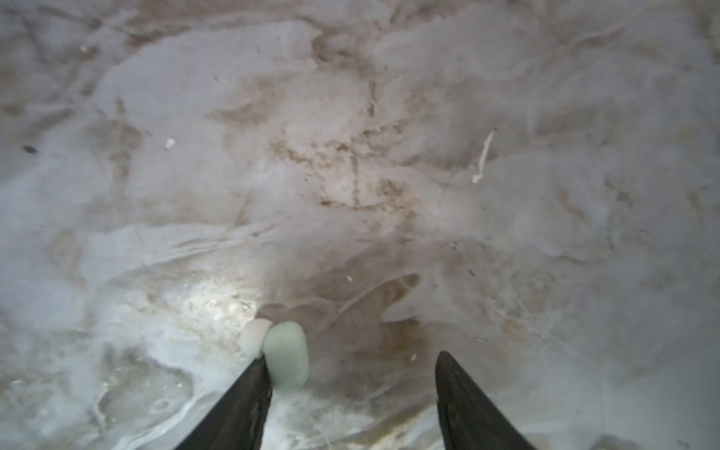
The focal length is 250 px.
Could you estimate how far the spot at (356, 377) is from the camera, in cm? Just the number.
10.0
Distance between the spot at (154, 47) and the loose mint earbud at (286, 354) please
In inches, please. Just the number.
4.2
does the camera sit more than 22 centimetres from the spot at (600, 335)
No.
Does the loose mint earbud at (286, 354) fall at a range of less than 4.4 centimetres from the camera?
No.
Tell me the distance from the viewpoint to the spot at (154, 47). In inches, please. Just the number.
3.2
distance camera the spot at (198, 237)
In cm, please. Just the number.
9.0
